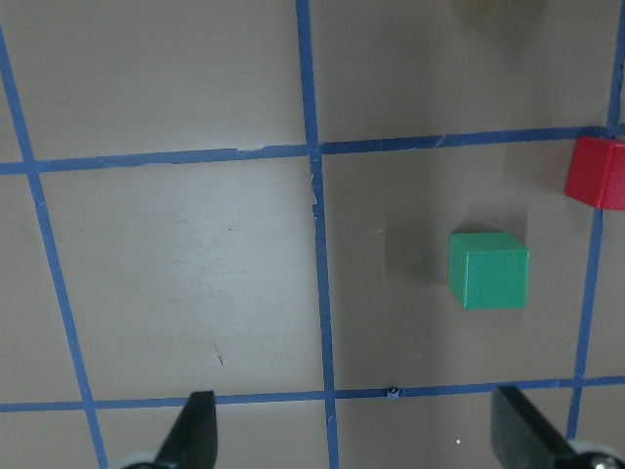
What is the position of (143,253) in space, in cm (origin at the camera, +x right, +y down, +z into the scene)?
(-15.3, 1.5, 40.4)

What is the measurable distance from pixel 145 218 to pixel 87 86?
115mm

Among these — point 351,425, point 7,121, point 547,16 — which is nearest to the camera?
point 547,16

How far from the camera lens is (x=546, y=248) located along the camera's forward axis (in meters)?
0.398

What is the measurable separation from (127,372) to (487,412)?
35.7 centimetres

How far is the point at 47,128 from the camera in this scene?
373 mm

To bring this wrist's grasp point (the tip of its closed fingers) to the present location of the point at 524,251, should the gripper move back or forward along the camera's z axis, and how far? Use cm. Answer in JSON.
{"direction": "forward", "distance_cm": 18.7}

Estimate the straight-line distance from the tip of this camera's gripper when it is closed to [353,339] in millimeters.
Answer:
271

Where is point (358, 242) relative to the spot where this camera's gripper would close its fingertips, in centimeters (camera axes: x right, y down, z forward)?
(2.6, -5.2, 23.8)

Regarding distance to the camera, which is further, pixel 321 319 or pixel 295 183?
pixel 321 319

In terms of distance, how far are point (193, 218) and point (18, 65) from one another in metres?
0.181

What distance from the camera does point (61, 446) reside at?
46.8 centimetres

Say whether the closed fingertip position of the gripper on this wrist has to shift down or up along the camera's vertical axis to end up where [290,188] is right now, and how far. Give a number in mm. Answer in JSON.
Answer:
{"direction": "up", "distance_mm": 98}

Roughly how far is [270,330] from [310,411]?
97 millimetres

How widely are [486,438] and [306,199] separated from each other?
0.306 metres

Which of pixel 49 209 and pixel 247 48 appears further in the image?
pixel 49 209

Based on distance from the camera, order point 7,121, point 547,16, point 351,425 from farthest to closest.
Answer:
point 351,425
point 7,121
point 547,16

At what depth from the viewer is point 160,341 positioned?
0.430 m

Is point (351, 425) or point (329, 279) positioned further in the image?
point (351, 425)

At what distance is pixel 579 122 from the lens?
36.6 cm

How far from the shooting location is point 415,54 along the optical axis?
1.156 feet

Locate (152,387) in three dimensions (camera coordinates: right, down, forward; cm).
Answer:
(-16.0, 14.9, 44.6)

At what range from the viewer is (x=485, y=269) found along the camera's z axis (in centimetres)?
35.1

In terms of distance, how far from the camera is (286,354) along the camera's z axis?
0.433 metres

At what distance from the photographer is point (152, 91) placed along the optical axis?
14.28 inches

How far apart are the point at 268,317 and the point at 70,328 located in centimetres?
18.8

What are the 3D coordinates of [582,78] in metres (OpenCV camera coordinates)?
(0.211, -0.124, 0.356)
